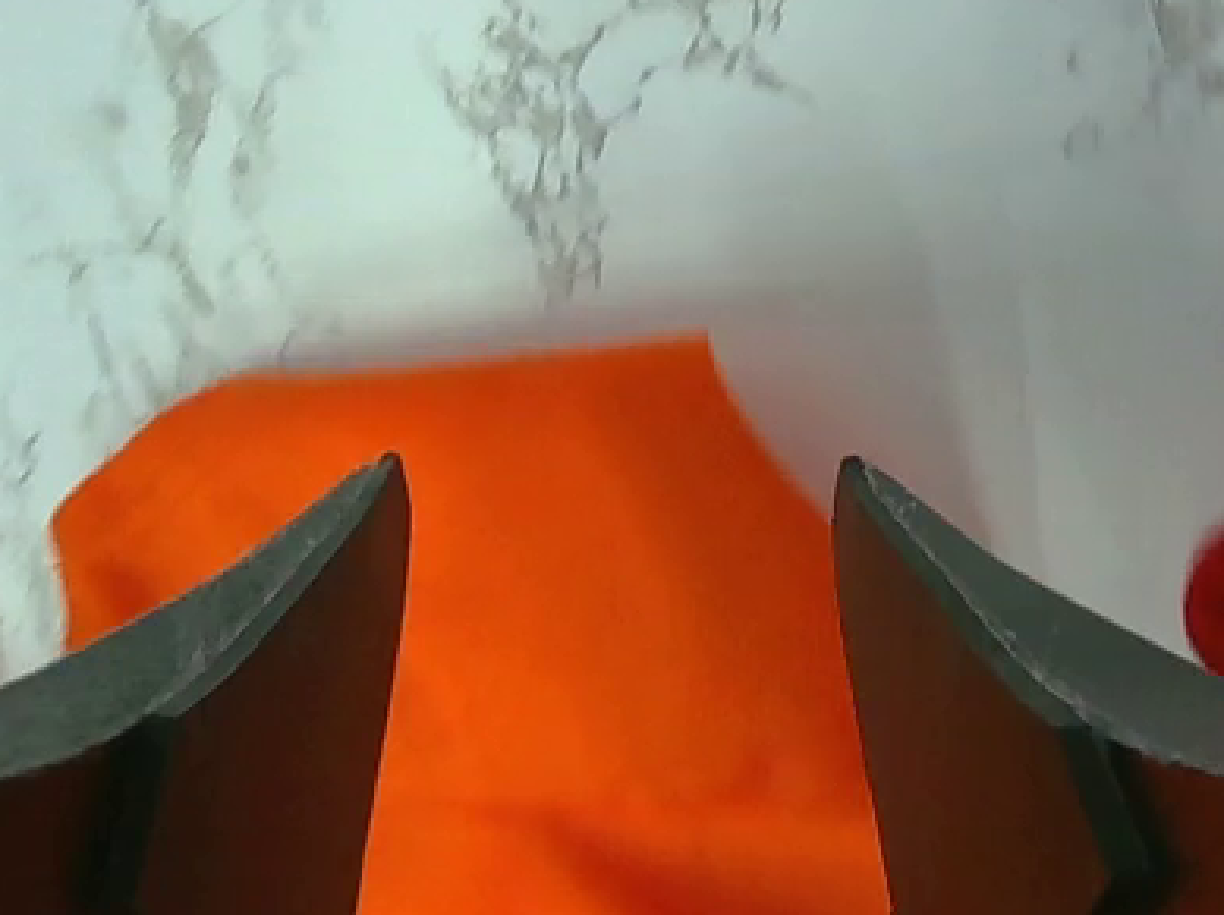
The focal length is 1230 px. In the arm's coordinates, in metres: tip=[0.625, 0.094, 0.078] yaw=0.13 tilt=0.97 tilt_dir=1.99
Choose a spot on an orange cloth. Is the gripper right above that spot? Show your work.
Orange cloth: at (627, 875)
Going straight down, the gripper lands at: (726, 473)
Gap right in the image: about -0.020 m
Gap up in the image: about -0.066 m
Image right, in the arm's axes = (cos(yaw), sin(yaw)) = (cos(0.13), sin(0.13)) = (0.992, 0.130)
Image up, in the arm's axes = (-sin(yaw), cos(yaw)) = (-0.130, 0.992)
Move = gap right * image right + gap up * image up = -0.020 * (0.992, 0.130) + (-0.066) * (-0.130, 0.992) = (-0.011, -0.068) m
Goal = tip + move = (0.625, 0.094) + (-0.011, -0.068) = (0.614, 0.026) m
Length of the move = sqrt((-0.011)^2 + (-0.068)^2) = 0.069 m
Lined up (within 0.02 m)? 0.069 >= 0.02, so no
